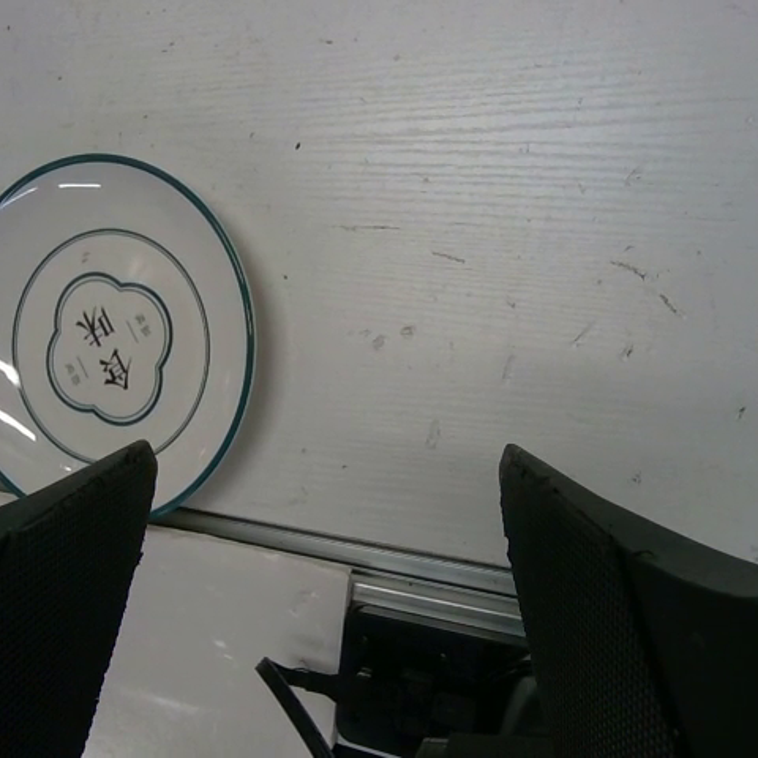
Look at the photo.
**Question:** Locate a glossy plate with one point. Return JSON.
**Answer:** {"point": [100, 349]}

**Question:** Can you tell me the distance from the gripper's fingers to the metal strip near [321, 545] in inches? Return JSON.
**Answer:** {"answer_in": 7.1}

